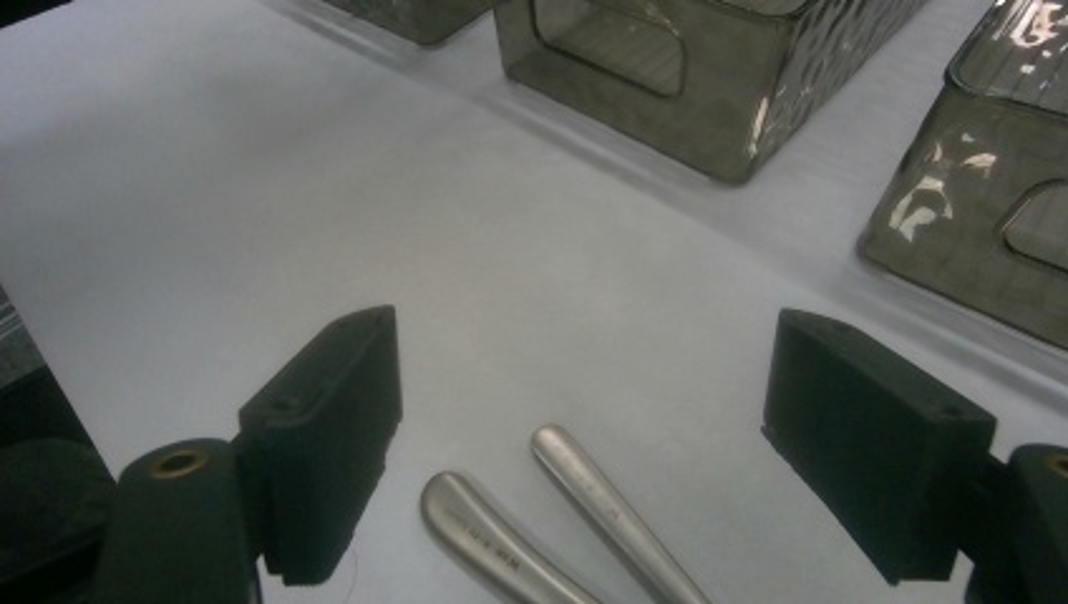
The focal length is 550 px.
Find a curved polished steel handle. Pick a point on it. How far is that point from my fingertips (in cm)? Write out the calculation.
Where the fingertips would meet: at (576, 334), depth: about 11.2 cm
Curved polished steel handle: at (462, 519), depth: about 16.6 cm
Ahead = object depth - fingertip depth = 16.6 - 11.2 = 5.4 cm
Right of the fingertips: about -3.0 cm
Down from the fingertips: about 6.0 cm
Distance = sqrt(ahead^2 + right^2 + down^2) = sqrt(5.4^2 + (-3.0)^2 + 6.0^2) = 8.6 cm
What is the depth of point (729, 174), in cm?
23.6
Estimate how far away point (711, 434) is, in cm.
17.9
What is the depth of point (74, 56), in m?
0.36
